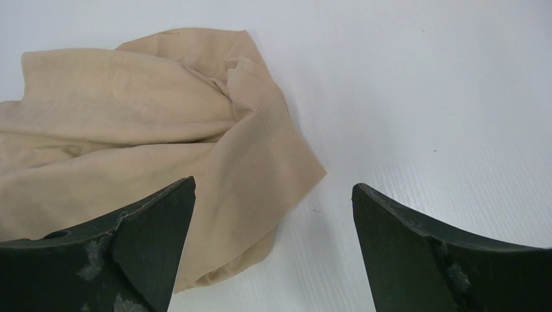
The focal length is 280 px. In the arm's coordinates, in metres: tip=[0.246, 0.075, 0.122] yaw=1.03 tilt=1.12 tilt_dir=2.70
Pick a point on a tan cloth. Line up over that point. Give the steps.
Tan cloth: pixel (150, 113)
Spot straight below the gripper: (301, 203)
Error right in the picture ~ -0.141 m
Error up in the picture ~ 0.086 m
Picture right, in the arm's axes = (cos(yaw), sin(yaw)) = (cos(1.03), sin(1.03)) = (0.515, 0.857)
Picture up, in the arm's axes = (-sin(yaw), cos(yaw)) = (-0.857, 0.515)
Move = error right * picture right + error up * picture up = -0.141 * (0.515, 0.857) + 0.086 * (-0.857, 0.515) = (-0.146, -0.077) m
New position = tip + move = (0.246, 0.075) + (-0.146, -0.077) = (0.100, -0.002) m
Length of the move = sqrt((-0.146)**2 + (-0.077)**2) = 0.165 m
Already lined up (within 0.02 m)? 0.165 >= 0.02, so no
